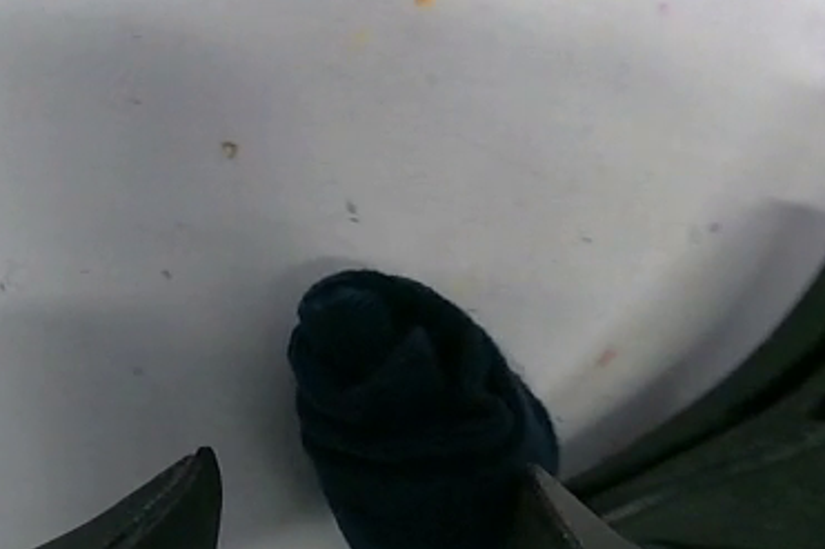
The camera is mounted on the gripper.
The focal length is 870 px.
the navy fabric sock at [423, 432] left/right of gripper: right
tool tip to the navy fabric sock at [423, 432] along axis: 1.1 cm
